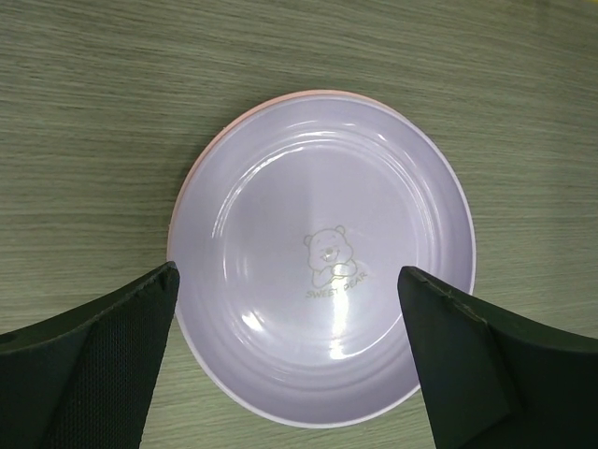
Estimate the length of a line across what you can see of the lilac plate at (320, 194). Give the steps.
Real size: about 19.5 cm
Opposite edges: (236, 401), (396, 112)
Size in the image = sqrt((396 - 236)^2 + (401 - 112)^2) = 330 px
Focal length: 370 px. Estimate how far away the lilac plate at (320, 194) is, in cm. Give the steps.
Distance from the camera = focal length * real size / size in the image = 370 * 19.5 / 330 = 21.9 cm
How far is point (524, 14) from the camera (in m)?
0.301
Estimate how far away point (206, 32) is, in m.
0.218
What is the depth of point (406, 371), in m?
0.243
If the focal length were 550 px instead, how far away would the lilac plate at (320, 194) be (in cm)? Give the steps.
Distance from the camera = focal length * real size / size in the image = 550 * 19.5 / 330 = 32.5 cm
